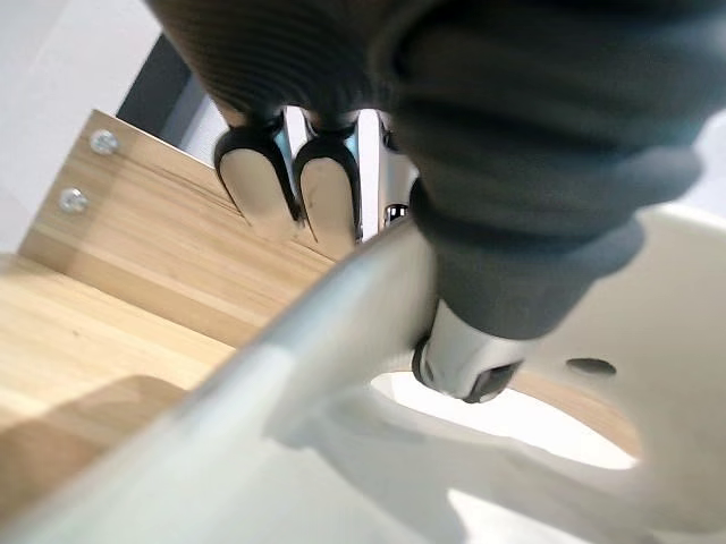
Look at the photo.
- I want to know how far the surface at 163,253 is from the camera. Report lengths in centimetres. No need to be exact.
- about 12 centimetres
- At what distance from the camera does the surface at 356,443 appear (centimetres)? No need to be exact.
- about 11 centimetres
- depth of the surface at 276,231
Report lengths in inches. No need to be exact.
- about 4 inches
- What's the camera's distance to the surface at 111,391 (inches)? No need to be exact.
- about 3 inches
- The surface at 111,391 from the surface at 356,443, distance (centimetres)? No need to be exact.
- about 7 centimetres
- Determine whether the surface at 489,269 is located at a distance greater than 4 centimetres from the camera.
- yes
